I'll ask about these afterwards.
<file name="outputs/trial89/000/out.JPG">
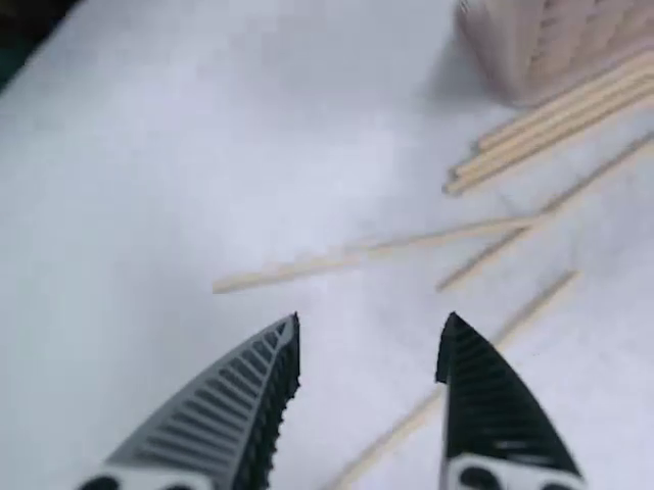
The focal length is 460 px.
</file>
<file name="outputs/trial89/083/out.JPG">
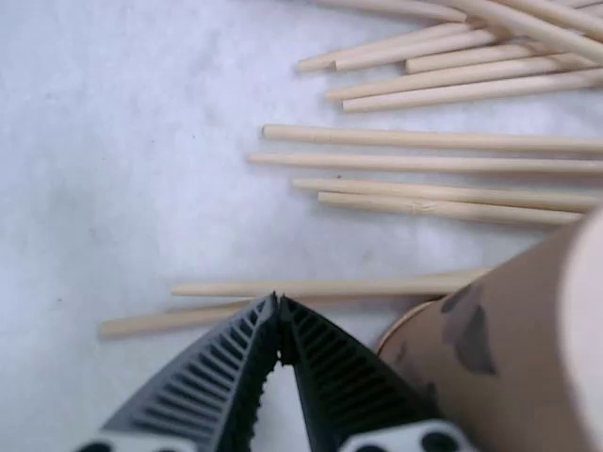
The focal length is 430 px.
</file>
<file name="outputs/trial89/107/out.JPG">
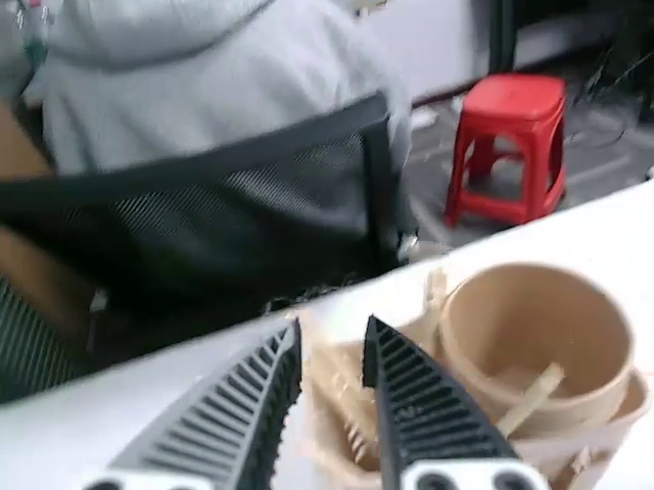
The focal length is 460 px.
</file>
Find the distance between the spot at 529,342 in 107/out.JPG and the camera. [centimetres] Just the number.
23.3
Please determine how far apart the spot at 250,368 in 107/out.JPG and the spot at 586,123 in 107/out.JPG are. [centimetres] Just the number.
219.9
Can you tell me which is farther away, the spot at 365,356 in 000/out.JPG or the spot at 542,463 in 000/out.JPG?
spot at 365,356 in 000/out.JPG
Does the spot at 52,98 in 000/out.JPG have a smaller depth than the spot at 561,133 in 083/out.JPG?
No
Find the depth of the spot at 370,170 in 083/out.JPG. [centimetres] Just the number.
14.5
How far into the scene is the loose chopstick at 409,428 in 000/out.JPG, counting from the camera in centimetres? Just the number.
24.6
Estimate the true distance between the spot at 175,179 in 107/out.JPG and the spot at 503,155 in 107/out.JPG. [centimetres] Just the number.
149.4
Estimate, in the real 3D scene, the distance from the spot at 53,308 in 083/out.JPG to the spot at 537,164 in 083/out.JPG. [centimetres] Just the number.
17.0
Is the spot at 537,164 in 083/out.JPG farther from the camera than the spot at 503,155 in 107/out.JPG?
No
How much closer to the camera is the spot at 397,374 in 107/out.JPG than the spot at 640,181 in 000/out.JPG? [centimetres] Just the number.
10.1
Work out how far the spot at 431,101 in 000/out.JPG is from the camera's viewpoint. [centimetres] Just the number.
23.0
